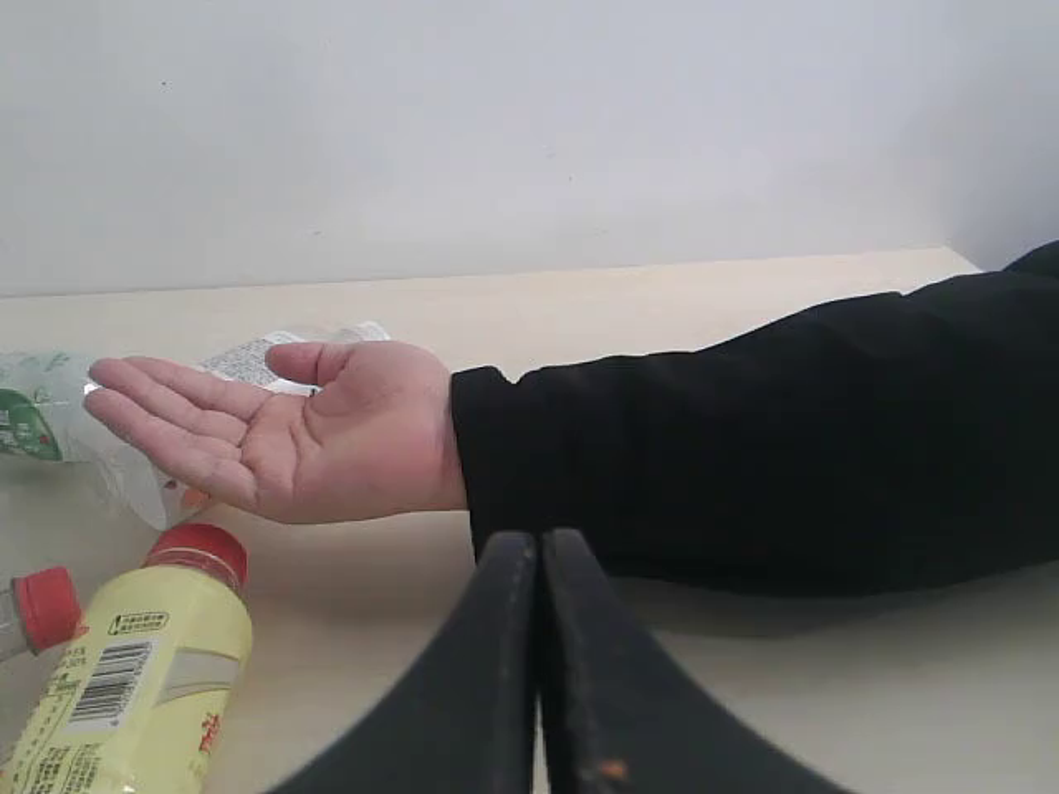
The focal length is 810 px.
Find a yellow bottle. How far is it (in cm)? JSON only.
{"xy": [116, 664], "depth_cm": 27.3}
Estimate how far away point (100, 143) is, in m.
0.627
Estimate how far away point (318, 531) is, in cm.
41.8
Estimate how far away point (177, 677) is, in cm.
27.6
